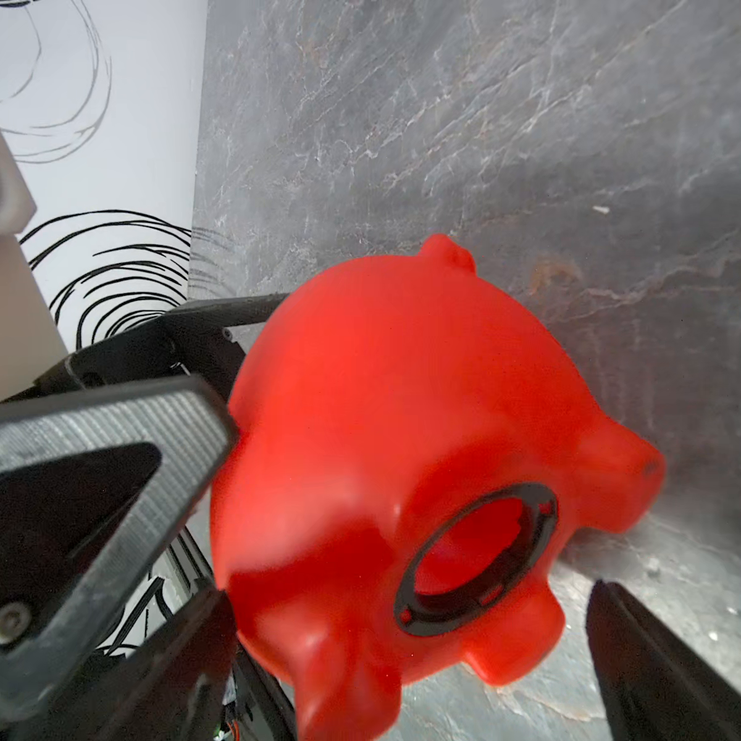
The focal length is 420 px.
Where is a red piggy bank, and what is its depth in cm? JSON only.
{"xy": [425, 461], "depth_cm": 7.6}
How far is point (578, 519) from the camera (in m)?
0.103
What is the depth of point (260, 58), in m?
0.350
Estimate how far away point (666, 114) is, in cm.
12.3
